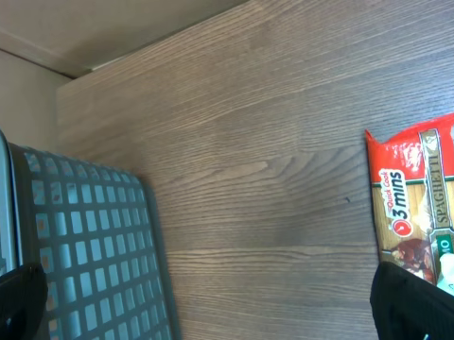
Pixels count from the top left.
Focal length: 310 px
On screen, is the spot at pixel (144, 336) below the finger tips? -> Yes
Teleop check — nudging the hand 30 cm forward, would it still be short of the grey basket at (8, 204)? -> No
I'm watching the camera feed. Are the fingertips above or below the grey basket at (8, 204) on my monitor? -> Below
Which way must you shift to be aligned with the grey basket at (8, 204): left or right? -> Left
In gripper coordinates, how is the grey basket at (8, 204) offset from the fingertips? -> 18.0 cm left, 8.2 cm down, 17.1 cm forward
